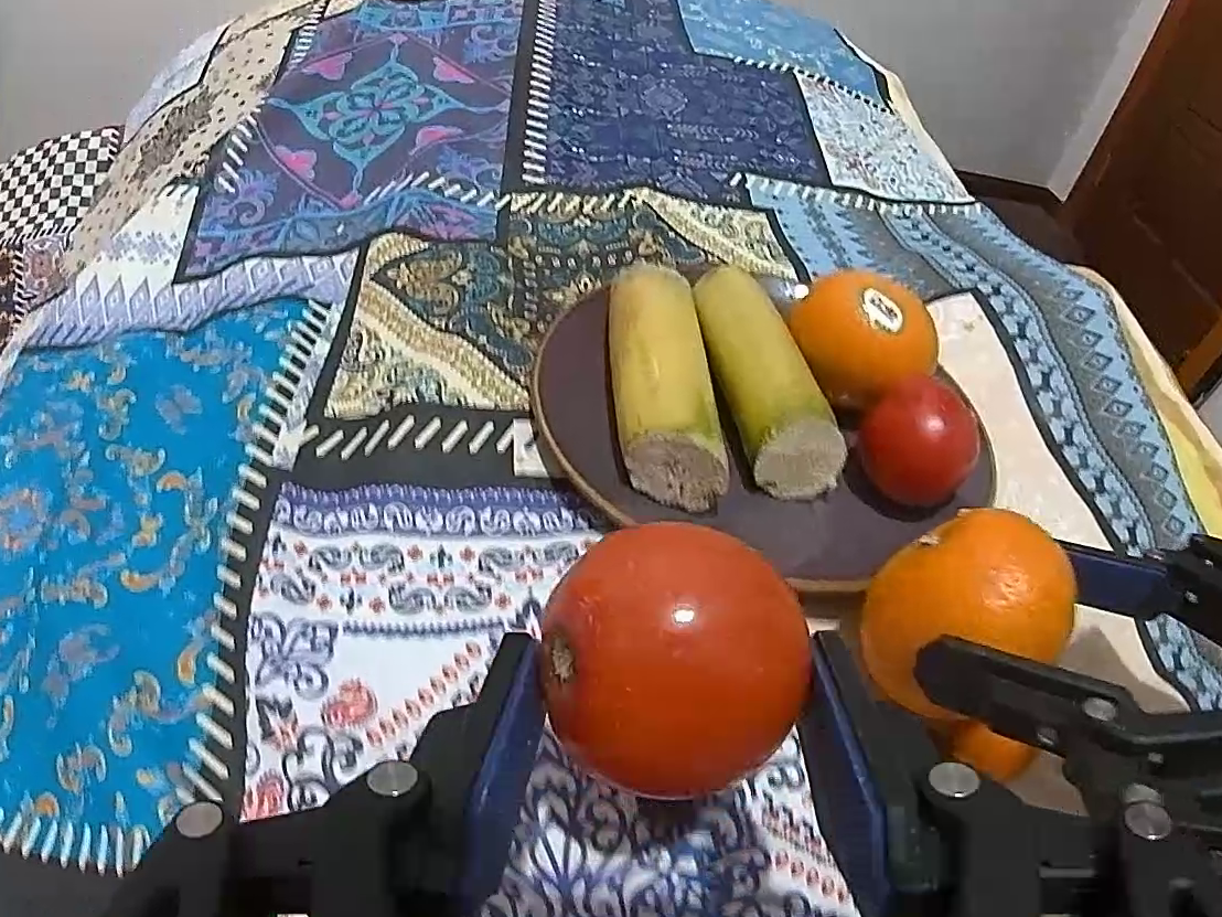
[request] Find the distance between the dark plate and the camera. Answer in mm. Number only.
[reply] 240
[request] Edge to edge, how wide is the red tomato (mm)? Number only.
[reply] 44
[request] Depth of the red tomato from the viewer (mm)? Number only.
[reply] 96
